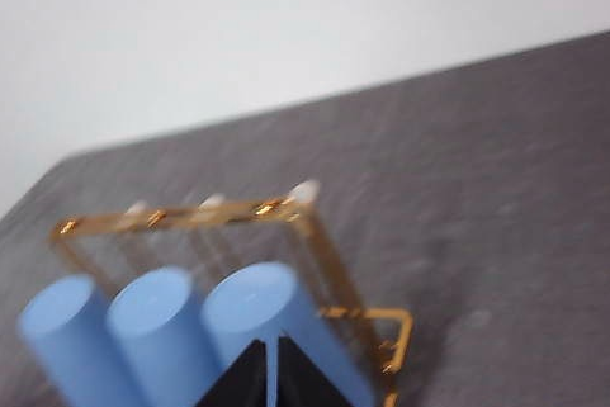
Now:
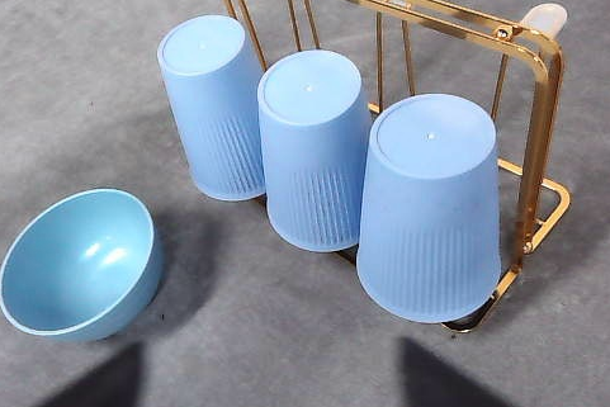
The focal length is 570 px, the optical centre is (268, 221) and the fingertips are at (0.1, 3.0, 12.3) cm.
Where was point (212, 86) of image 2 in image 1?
[75, 332]
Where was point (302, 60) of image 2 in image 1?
[140, 283]
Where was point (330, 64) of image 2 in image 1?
[161, 277]
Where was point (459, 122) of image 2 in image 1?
[268, 278]
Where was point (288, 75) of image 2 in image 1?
[131, 297]
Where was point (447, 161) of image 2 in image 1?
[266, 307]
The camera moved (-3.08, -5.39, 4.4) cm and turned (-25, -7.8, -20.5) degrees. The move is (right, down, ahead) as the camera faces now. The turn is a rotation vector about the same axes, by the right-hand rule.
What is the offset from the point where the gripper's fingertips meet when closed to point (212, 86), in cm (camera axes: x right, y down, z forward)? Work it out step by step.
In image 1: (75, 332)
Lens distortion: small
With the camera's turn undone = (75, 332) rotated by (25, 7.8, 20.5) degrees = (171, 23)
Shift in y = 23 - 86 = -63 px
Pixels from centre = 23 - 221 = -198 px
Depth = (focal length * move down - pixels from centre * move ahead) / shift = (570 * (-5.39) - (-198) * 4.4) / (-63) = (-3072.3 - (-871.2)) / (-63) = -2201.1 / (-63) = 34.9 cm
Right of the camera = (x - centre x) * depth / focal length = (212 - 268) * 34.9 / 570 = -3.4 cm
Down from the camera = (y - centre y) * depth / focal length = (86 - 221) * 34.9 / 570 = -8.3 cm
Offset = (right, down, depth) - fingertips = (-3.4, -8.3, 34.9) - (0.1, 3.0, 12.3) = (-3.5, -11.3, 22.6) cm
Between the fingers? no
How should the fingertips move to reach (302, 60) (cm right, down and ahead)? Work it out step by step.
In image 1: (140, 283)
Lens distortion: small
With the camera's turn undone = (140, 283) rotated by (25, 7.8, 20.5) degrees = (246, -5)
Shift in y = -5 - 60 = -65 px
Pixels from centre = -5 - 221 = -226 px
Depth = (focal length * move down - pixels from centre * move ahead) / shift = (570 * (-5.39) - (-226) * 4.4) / (-65) = (-3072.3 - (-994.4)) / (-65) = -2077.9 / (-65) = 32.0 cm
Right of the camera = (x - centre x) * depth / focal length = (302 - 268) * 32.0 / 570 = 1.9 cm
Down from the camera = (y - centre y) * depth / focal length = (60 - 221) * 32.0 / 570 = -9.0 cm
Offset = (right, down, depth) - fingertips = (1.9, -9.0, 32.0) - (0.1, 3.0, 12.3) = (1.8, -12.0, 19.7) cm
Between the fingers? no
